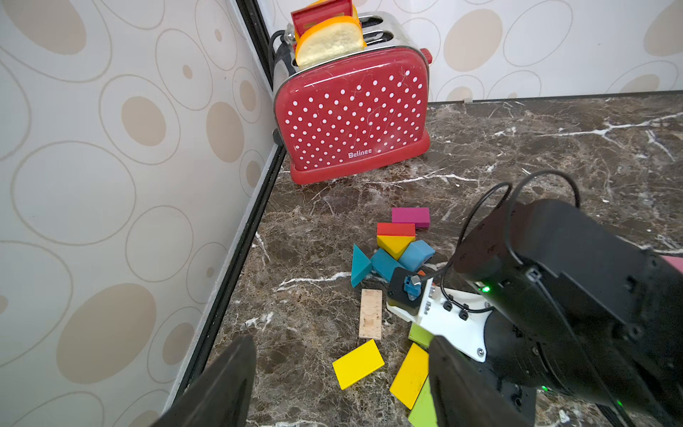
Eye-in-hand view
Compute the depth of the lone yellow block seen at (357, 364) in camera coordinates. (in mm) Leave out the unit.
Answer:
298
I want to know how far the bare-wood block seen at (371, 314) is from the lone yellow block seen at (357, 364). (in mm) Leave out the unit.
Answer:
59
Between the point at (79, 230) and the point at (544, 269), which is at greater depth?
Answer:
point at (79, 230)
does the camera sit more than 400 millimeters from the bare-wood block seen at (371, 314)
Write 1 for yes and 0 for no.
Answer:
0
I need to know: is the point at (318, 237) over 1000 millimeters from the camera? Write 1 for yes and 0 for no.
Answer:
0
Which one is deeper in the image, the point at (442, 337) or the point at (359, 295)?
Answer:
point at (359, 295)
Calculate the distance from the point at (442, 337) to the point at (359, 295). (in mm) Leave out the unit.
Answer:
276
